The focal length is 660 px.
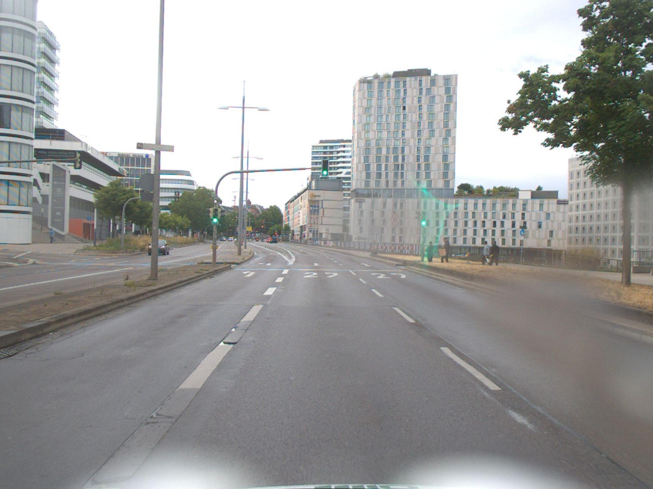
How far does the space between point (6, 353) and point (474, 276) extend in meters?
17.6

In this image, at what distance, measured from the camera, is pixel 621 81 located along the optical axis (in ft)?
63.7

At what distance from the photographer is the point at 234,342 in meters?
10.3

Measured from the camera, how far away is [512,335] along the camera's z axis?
11.2m

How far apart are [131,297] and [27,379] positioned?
8.87 meters

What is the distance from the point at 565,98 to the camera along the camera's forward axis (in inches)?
827

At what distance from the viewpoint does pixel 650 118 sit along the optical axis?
766 inches

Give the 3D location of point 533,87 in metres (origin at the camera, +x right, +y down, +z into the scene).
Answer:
(6.44, -4.67, 20.45)

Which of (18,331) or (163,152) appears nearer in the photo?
(18,331)

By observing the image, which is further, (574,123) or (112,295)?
(574,123)

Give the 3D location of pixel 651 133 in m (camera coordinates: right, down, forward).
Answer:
(9.55, -3.11, 19.24)

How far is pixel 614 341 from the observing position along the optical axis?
10.5 metres

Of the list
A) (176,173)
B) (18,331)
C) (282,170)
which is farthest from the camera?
(282,170)

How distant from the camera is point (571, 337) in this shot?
11.0 m

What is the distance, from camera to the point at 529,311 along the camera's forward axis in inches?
587

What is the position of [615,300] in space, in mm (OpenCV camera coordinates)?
(5794, 1067, 13178)

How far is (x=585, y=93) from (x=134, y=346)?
617 inches

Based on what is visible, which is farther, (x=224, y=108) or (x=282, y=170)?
(x=224, y=108)

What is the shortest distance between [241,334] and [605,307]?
7.24 metres

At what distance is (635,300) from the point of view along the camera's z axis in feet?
43.4

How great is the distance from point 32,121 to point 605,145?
60.4 m

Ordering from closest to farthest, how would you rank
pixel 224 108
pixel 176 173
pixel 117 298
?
pixel 117 298, pixel 176 173, pixel 224 108

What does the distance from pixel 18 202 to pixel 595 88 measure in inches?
2324
